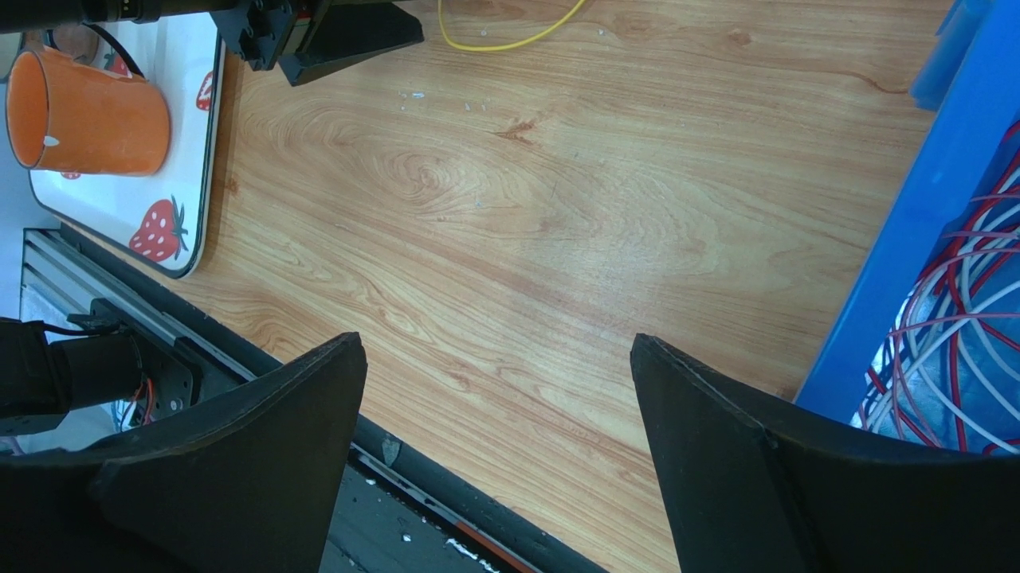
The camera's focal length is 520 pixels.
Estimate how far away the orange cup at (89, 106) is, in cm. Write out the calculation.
Physical size ≈ 8.4 cm
Edge pixels: (81, 174), (95, 68)
Size in pixels = √((95 − 81)² + (174 − 68)²) = 107 px
Distance = focal length × physical size / size in pixels = 520 × 8.4 / 107 = 40.8 cm
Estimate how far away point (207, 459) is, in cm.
7.1
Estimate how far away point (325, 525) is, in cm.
11.6
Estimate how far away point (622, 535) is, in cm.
25.7
